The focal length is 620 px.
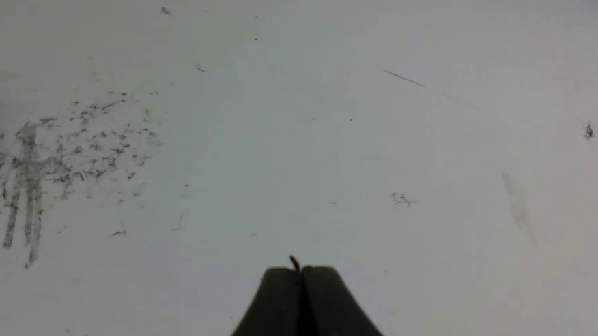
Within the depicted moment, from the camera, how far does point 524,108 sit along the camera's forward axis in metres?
0.45

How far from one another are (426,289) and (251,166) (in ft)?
0.46

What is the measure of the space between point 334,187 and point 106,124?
173mm

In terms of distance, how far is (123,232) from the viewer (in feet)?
1.13

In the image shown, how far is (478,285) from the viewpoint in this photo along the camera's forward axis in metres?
0.32

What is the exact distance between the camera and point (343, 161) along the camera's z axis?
39.9 cm

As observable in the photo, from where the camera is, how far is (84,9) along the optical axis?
1.980ft

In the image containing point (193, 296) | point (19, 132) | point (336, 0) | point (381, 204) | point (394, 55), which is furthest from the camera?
point (336, 0)

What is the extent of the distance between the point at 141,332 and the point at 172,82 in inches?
9.62

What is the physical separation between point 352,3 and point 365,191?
0.985 ft

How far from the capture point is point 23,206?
36.2cm

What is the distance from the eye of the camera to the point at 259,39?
0.55 m

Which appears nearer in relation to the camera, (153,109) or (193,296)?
(193,296)

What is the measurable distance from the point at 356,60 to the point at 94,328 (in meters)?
0.31

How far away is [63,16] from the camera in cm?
59.1

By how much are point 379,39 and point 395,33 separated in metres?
0.02

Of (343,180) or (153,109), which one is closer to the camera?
(343,180)

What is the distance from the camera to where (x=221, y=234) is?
34.4 centimetres

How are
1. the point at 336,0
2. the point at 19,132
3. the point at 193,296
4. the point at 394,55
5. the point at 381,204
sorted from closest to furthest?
the point at 193,296 → the point at 381,204 → the point at 19,132 → the point at 394,55 → the point at 336,0

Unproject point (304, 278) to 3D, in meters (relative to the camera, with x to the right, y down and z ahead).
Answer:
(0.001, 0.019, 0.109)

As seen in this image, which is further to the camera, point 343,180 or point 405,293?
point 343,180

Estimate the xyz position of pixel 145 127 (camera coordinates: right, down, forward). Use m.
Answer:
(-0.108, -0.029, 0.432)

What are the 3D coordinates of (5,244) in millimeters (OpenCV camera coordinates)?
(-160, 42, 336)
